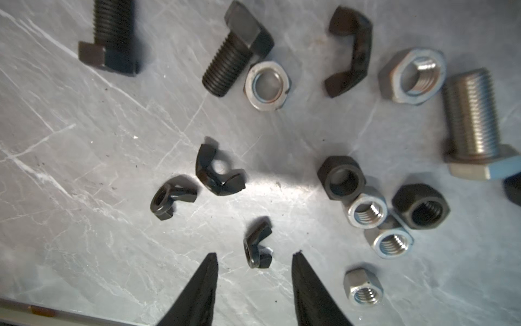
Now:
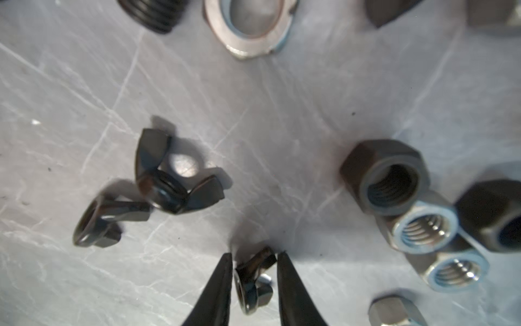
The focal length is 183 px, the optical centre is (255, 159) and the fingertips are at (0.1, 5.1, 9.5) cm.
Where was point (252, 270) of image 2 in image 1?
[254, 238]
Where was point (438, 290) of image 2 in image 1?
[384, 257]
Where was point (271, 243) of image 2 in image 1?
[274, 222]
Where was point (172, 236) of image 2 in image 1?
[207, 215]
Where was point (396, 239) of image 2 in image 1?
[352, 218]
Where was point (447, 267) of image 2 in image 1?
[387, 240]
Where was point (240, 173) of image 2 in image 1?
[255, 173]
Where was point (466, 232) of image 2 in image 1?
[398, 216]
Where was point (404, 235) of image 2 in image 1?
[357, 216]
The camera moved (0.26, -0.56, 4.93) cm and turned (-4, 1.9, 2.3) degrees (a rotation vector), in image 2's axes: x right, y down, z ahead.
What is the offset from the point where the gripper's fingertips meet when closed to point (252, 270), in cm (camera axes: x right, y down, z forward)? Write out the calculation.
Match in image 1: (254, 238)
Lens distortion: small
With the camera's turn undone = (254, 238) rotated by (4, -1.9, -2.3) degrees = (251, 223)
Shift in y = 223 - 270 = -47 px
Pixels from centre = 223 - 159 = 64 px
Depth = (focal length * move down - pixels from centre * move ahead) / shift = (183 * (-0.56) - 64 * 4.93) / (-47) = (-102.48 - 315.52) / (-47) = -418 / (-47) = 8.9 cm
Right of the camera ~ -0.1 cm
Down from the camera ~ 5.0 cm
Offset = (right, down, depth) - fingertips = (-0.1, 5.0, 8.9) - (0.1, 5.1, 9.5) = (-0.2, -0.1, -0.6) cm
Would the fingertips close on that exact spot? yes
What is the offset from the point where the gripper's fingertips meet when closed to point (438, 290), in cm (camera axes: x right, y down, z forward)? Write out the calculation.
Match in image 1: (384, 257)
Lens distortion: small
With the camera's turn undone = (384, 257) rotated by (4, -1.9, -2.3) degrees = (375, 234)
Shift in x = 375 - 438 = -63 px
Pixels from centre = 375 - 255 = 120 px
Depth = (focal length * move right - pixels from centre * move ahead) / shift = (183 * 0.26 - 120 * 4.93) / (-63) = (47.58 - 591.6) / (-63) = -544.02 / (-63) = 8.6 cm
Right of the camera ~ 8.7 cm
Down from the camera ~ 5.8 cm
Offset = (right, down, depth) - fingertips = (8.7, 5.8, 8.6) - (0.1, 5.1, 9.5) = (8.6, 0.7, -0.9) cm
Would the fingertips close on that exact spot? no
